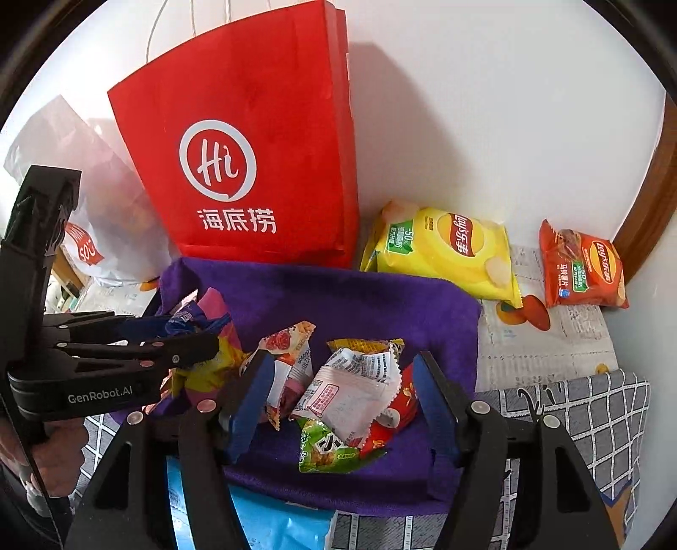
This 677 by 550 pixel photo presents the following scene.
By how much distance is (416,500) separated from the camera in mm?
126

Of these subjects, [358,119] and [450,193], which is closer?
[358,119]

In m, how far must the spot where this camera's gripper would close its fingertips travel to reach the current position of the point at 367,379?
0.02

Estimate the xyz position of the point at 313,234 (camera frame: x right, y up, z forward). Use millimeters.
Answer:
(-27, 49, 233)

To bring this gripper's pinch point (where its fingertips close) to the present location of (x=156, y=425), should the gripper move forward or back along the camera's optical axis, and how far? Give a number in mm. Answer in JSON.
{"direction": "back", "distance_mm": 68}

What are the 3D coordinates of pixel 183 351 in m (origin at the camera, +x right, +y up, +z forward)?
(-0.094, -0.037, 0.129)

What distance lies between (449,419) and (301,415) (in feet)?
0.34

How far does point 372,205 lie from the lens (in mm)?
325

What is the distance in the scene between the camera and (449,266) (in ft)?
0.84

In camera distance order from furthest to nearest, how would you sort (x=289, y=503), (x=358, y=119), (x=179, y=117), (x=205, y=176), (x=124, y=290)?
(x=124, y=290)
(x=358, y=119)
(x=205, y=176)
(x=179, y=117)
(x=289, y=503)

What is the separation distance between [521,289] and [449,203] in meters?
0.15

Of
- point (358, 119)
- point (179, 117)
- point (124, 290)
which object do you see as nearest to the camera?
point (179, 117)

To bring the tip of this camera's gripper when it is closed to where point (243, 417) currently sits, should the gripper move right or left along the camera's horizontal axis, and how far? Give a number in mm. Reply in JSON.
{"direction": "left", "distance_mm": 34}

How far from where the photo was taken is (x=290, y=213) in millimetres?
219

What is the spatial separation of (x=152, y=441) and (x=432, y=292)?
0.794 ft

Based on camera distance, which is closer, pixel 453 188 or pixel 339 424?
pixel 339 424

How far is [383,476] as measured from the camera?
0.16 metres

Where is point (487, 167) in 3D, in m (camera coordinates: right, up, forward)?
(0.171, 0.145, 0.254)

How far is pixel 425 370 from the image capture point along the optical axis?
98 millimetres

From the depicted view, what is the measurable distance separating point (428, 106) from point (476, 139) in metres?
0.07

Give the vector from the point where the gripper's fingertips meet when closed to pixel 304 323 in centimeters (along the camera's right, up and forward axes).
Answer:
(-2.8, 1.3, 4.3)

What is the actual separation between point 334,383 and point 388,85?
27.4cm

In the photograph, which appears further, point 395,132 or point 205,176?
point 395,132

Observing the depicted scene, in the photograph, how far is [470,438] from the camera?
0.06 metres

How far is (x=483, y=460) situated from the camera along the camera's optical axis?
0.05 meters

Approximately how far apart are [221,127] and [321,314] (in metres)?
0.20

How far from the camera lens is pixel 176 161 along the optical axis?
18.6 cm
